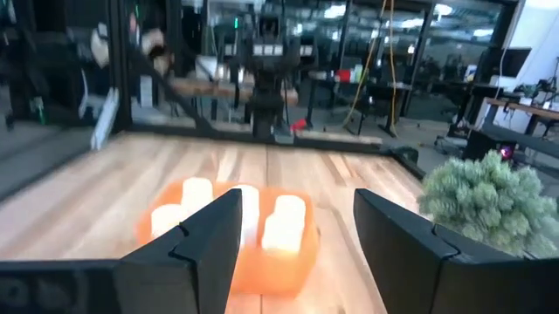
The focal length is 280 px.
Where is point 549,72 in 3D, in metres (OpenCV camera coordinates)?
(3.023, -0.923, 3.117)

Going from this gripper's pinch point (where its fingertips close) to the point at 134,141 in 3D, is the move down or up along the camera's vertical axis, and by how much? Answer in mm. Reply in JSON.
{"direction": "up", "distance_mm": 54}

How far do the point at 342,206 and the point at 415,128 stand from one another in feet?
13.858

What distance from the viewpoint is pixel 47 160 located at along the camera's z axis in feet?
1.786

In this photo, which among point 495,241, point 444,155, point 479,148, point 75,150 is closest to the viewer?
point 495,241

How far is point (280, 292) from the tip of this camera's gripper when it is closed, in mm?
223

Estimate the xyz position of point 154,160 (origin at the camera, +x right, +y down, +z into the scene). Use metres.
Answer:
(-0.265, 0.008, 0.611)

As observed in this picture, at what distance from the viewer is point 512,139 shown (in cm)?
260.1

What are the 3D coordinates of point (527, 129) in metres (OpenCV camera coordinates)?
(2.611, -0.278, 2.930)

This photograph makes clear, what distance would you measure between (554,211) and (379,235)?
378 mm

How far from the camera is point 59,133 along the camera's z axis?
69.4 cm

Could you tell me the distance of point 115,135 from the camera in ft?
2.372

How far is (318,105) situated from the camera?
389.3 centimetres

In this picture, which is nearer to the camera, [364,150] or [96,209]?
[96,209]

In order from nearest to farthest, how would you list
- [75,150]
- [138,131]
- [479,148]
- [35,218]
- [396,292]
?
[396,292] → [35,218] → [75,150] → [138,131] → [479,148]

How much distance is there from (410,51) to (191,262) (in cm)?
441.9

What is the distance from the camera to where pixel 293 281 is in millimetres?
287

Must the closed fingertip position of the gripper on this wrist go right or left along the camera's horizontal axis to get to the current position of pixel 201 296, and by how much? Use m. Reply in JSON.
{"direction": "left", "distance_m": 0.028}

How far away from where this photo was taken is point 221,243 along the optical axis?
0.080 meters

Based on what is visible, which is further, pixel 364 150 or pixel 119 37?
pixel 364 150

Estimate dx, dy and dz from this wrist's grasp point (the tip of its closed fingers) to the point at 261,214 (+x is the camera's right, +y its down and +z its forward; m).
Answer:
(-0.031, 0.058, 0.264)

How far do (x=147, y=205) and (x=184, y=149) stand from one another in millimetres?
262

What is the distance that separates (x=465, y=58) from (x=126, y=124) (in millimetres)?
4457

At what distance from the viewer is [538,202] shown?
32.9cm

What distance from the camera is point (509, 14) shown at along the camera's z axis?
3.568 metres

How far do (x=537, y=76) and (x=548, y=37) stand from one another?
406 millimetres

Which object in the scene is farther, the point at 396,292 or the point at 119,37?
the point at 119,37
